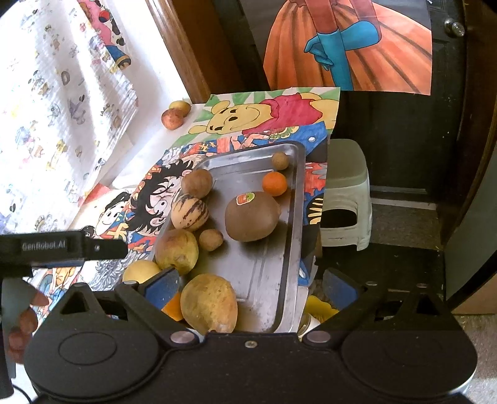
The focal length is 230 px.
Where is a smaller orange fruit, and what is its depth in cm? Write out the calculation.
Position in the image: (275, 184)
Opposite edges: (271, 171), (277, 195)
Size in the image = √((277 - 271)² + (195 - 171)²) = 25 px
Real size ≈ 3.2 cm
Distance from the camera = focal length × real size / size in the image = 230 × 3.2 / 25 = 29.4 cm
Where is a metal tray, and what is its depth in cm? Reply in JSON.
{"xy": [261, 269], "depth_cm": 25.0}
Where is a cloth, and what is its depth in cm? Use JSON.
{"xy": [68, 108], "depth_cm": 35.0}
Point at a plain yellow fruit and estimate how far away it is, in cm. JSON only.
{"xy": [182, 105], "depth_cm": 61.6}
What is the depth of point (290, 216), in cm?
27.6
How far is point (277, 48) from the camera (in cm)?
63.2
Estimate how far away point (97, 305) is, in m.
0.063
